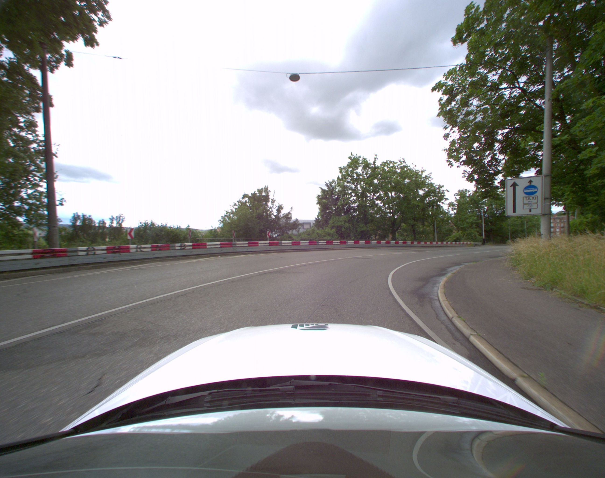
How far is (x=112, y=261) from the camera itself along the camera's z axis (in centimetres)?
1034

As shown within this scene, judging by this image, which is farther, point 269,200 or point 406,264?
point 269,200

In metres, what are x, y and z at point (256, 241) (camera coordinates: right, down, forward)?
(-4.52, 0.34, 20.26)

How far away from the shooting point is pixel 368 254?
58.9ft

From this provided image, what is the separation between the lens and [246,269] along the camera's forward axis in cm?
1002

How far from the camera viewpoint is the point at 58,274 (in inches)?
321

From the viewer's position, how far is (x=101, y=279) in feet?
24.6

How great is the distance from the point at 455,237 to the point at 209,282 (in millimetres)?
52032

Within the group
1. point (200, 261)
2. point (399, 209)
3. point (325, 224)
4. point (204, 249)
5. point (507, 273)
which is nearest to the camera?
point (507, 273)

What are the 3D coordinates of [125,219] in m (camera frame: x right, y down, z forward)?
(-15.92, -1.60, 19.94)

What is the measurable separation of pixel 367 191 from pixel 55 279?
27.6m

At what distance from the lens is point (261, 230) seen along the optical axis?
21.0 metres

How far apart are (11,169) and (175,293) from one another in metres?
9.67

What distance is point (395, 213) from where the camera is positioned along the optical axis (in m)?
33.8

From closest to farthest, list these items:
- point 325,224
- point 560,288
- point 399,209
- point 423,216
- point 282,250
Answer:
point 560,288 → point 282,250 → point 325,224 → point 399,209 → point 423,216

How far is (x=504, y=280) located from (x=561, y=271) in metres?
2.02

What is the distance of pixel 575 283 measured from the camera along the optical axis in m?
4.90

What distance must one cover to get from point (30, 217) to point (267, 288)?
18.7 metres

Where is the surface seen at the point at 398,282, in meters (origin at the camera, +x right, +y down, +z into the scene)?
(3.23, 1.55, 7.97)

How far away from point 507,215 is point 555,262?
20.4ft

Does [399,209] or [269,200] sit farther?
[399,209]

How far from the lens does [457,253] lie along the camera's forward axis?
20980 mm

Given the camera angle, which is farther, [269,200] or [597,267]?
[269,200]
